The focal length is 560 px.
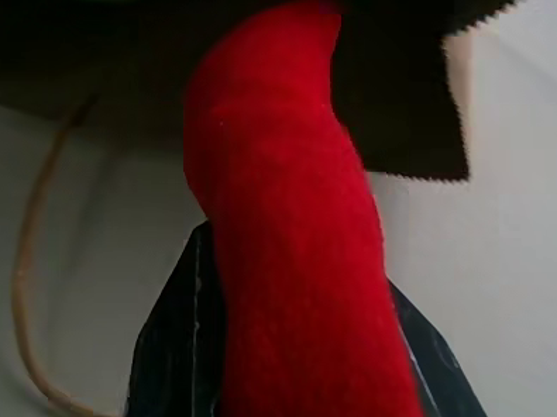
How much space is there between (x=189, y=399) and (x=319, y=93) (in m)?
0.048

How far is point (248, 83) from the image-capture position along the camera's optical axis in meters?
0.081

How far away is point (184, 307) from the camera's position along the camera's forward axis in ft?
0.223

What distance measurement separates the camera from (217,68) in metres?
0.087

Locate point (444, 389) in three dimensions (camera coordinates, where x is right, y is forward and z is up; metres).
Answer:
(0.018, 0.064, -0.020)

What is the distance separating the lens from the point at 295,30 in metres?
0.097

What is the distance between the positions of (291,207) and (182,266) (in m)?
0.021

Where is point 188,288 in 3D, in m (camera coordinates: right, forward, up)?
(-0.011, 0.071, -0.010)

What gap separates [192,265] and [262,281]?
1.7 centimetres

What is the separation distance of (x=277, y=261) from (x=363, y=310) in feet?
0.034

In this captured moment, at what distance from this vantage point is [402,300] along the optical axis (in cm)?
7.4

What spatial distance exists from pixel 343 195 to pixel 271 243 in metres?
0.011

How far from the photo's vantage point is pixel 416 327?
70mm

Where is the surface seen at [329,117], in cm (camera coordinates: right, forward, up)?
(0.7, 8.1, 1.3)

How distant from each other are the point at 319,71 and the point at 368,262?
4.0cm

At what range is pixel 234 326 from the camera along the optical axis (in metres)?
0.062

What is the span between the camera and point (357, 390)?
5.6 cm

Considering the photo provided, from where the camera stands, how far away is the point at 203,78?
0.087 m
